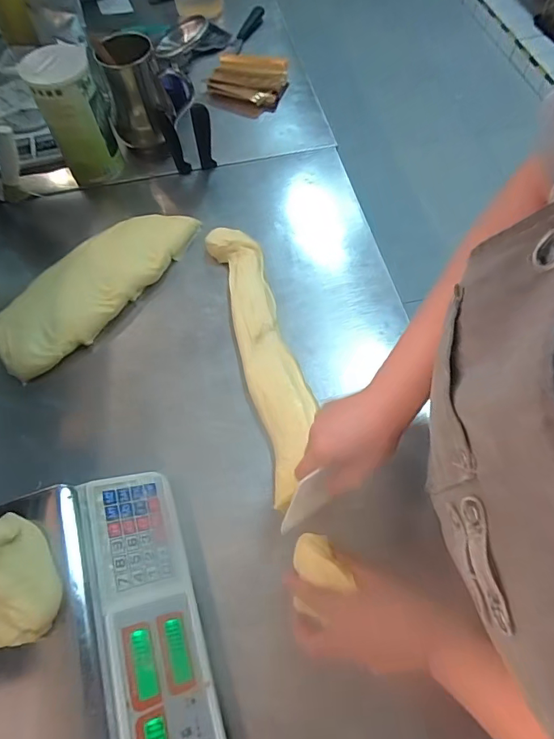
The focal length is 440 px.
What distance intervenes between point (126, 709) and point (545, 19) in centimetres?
225.3

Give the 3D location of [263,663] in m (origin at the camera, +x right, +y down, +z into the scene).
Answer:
(-0.016, 0.339, 0.519)

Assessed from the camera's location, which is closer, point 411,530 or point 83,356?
point 411,530

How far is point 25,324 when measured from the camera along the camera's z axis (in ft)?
1.989

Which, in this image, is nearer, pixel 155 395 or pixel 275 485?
pixel 275 485

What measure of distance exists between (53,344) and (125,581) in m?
0.337

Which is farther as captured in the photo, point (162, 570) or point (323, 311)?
point (323, 311)

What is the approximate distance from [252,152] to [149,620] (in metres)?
0.756

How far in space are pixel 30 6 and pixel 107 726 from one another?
3.179ft

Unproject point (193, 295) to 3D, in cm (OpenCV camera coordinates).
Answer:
(-13.2, -11.7, 69.0)

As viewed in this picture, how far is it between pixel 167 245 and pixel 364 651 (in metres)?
0.610

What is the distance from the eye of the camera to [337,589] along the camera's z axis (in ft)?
1.571

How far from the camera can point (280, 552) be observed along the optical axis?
544 mm

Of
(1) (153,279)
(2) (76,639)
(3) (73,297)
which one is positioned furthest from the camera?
(1) (153,279)

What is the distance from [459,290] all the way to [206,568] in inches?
16.70

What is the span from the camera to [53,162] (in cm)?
75.1

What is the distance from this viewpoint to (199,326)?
0.670 m

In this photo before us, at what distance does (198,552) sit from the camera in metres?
0.531

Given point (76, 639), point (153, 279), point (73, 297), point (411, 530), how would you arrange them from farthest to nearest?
point (153, 279) > point (73, 297) > point (411, 530) > point (76, 639)

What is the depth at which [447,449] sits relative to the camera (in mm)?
283

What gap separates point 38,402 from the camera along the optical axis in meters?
0.618

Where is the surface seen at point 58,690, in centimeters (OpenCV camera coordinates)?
(-19.2, 28.2, 39.0)

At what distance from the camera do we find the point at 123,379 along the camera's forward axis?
0.629 metres
